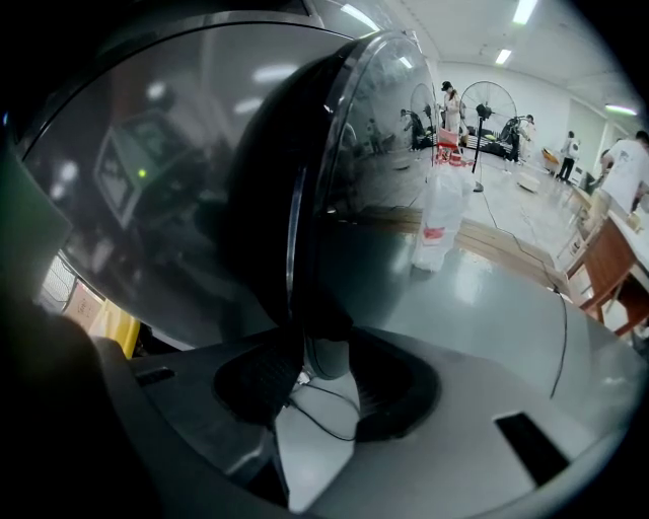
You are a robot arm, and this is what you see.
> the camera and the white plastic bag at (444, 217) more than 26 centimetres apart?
yes
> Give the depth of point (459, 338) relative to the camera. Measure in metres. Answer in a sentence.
From the viewpoint of this photo, point (459, 338) is 0.436 metres away.
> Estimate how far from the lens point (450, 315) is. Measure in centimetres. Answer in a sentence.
From the viewpoint of this photo, point (450, 315) is 50.3 centimetres away.
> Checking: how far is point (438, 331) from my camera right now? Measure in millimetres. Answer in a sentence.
In this image, the depth of point (438, 331) is roughly 479 millimetres.
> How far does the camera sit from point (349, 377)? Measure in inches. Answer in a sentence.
Looking through the camera, point (349, 377) is about 18.4 inches away.
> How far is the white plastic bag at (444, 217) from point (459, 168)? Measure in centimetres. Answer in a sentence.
As the crow flies, the white plastic bag at (444, 217) to point (459, 168) is 45.3 centimetres.
